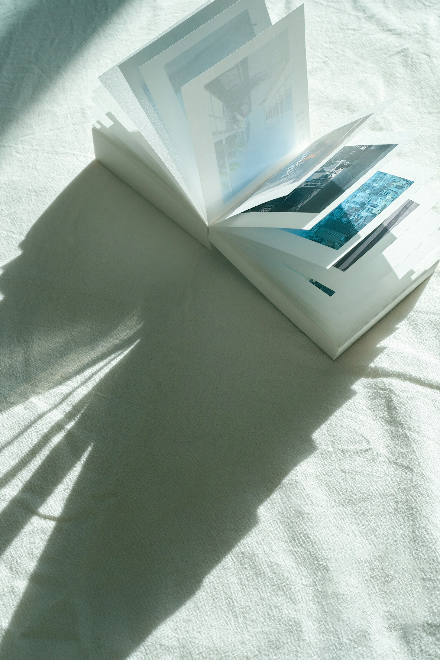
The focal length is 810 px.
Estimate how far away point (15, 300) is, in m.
0.746
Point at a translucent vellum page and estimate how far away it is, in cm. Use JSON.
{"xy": [249, 114], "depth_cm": 68.6}
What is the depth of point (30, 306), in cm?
74.3
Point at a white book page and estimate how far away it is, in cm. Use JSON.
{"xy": [310, 158], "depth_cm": 69.7}
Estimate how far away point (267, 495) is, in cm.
65.9
